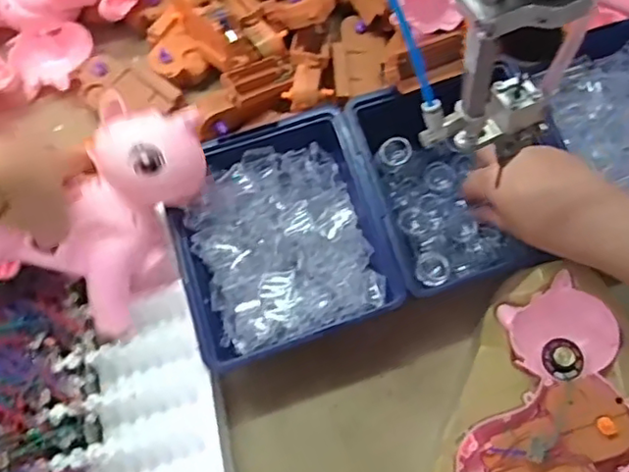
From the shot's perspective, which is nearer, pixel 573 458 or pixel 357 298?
pixel 573 458

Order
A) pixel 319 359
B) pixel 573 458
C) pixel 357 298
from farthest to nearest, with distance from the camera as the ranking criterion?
pixel 319 359
pixel 357 298
pixel 573 458

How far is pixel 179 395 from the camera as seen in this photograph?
0.472 metres

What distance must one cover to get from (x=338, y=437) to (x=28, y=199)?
257mm

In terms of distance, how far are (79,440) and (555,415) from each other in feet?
1.011

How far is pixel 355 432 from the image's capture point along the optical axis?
454 millimetres

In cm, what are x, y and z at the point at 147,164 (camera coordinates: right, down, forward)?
(-10.5, -4.7, 40.8)

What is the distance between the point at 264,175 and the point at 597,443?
29.3 cm

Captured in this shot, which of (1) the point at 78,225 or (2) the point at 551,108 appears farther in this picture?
(2) the point at 551,108

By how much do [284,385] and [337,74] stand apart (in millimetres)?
266

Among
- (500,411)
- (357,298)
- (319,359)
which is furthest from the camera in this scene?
(319,359)

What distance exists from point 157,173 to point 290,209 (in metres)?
0.107

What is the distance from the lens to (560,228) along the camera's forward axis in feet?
1.239

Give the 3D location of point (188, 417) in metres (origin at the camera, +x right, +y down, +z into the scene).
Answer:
(-0.087, 0.128, 0.464)

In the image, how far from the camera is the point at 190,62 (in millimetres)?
569

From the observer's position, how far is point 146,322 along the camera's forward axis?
0.492 metres

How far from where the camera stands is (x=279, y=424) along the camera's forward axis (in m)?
0.459

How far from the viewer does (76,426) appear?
0.445m

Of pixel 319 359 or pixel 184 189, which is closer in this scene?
pixel 184 189

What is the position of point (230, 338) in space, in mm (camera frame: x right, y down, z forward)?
(-55, 69, 438)

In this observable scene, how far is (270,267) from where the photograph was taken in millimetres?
453

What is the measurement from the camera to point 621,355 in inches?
15.51

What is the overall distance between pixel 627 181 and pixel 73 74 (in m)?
0.484
